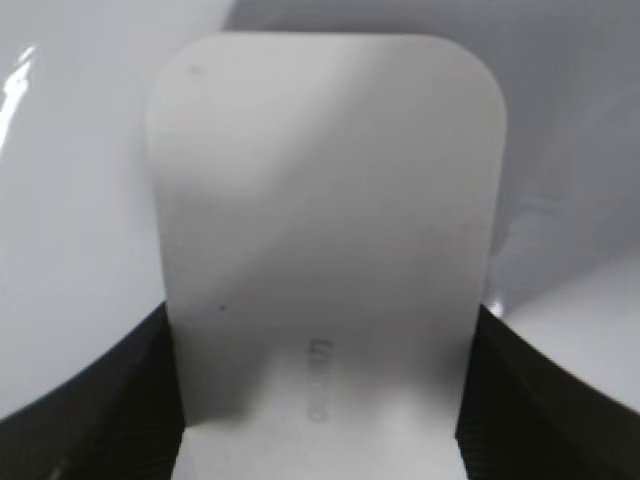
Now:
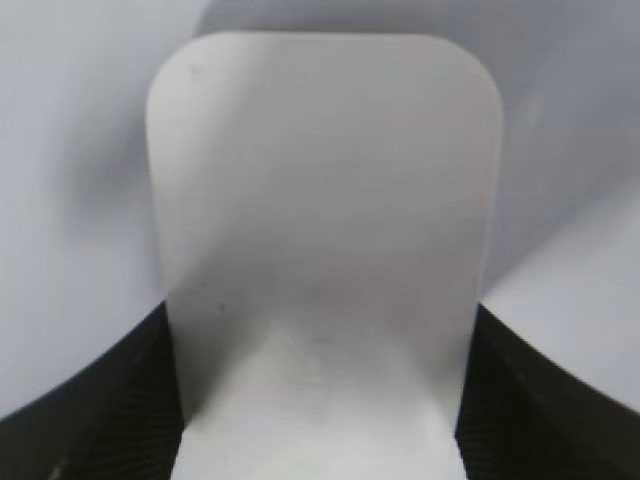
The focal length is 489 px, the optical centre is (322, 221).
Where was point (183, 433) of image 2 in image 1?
moved
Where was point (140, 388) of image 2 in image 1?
on the gripper
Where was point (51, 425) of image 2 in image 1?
on the gripper
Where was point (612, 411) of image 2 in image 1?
on the gripper
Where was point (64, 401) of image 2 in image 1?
on the gripper
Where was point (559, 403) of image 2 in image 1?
on the gripper
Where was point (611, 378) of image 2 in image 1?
out of view
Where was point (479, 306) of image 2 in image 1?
on the gripper
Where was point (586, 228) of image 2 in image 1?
out of view
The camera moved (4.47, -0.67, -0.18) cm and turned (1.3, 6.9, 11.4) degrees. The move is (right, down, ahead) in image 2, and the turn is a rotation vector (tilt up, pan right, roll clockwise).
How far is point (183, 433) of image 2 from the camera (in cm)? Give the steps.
In image 1: it moved, so can't triangulate
Depth ≈ 10.8 cm
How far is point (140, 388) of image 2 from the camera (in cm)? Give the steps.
In image 1: it moves with the camera, so can't triangulate
Depth ≈ 8.4 cm
